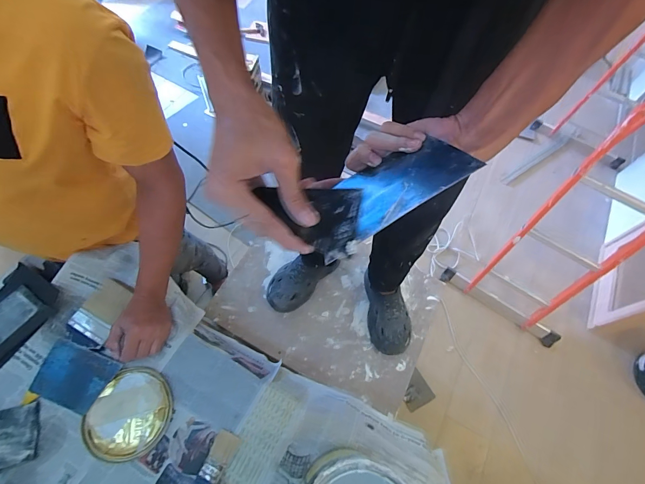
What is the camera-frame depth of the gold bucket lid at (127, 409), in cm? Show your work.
Edge pixels: (127, 368), (127, 461)
Actual size parallel to the image plane ~ 17.2 cm
Apparent size = 461 - 368 = 93 px
Focal length ~ 330 px
Depth = focal length * actual size / apparent size = 330 * 17.2 / 93 = 61.0 cm
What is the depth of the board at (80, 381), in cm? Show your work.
Edge pixels: (43, 361), (102, 390)
Actual size parallel to the image plane ~ 12.4 cm
Apparent size = sqrt((102 - 43)**2 + (390 - 361)**2) = 66 px
Depth = focal length * actual size / apparent size = 330 * 12.4 / 66 = 62.0 cm
